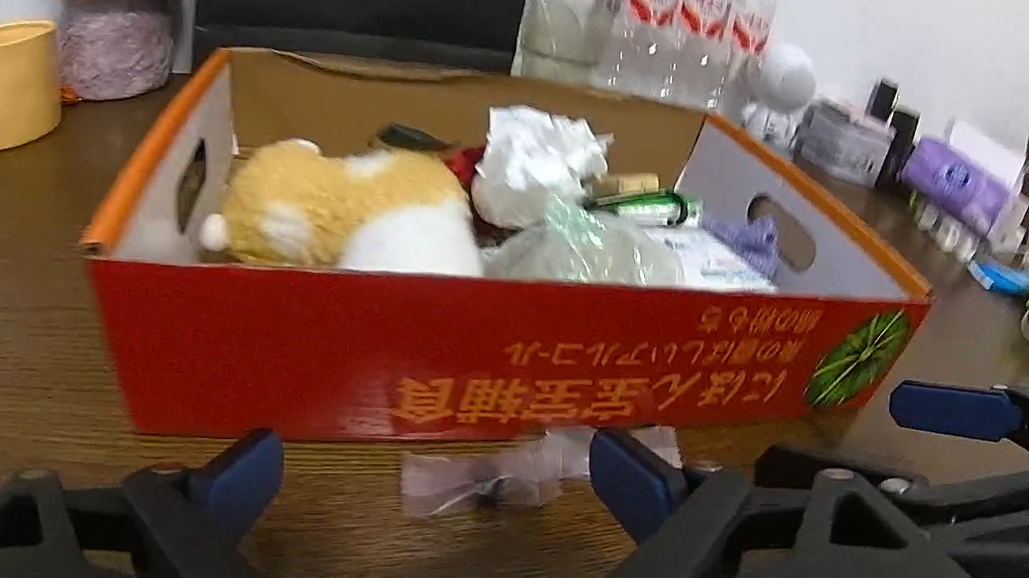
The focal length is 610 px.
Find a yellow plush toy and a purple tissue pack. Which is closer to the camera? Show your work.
Yellow plush toy: pixel (380, 211), depth: about 22.5 cm
Purple tissue pack: pixel (950, 182), depth: about 48.7 cm
Comparison: 22.5 < 48.7
Closer: yellow plush toy
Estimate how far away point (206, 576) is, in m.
0.064
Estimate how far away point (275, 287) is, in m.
0.149
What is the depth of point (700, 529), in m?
0.076
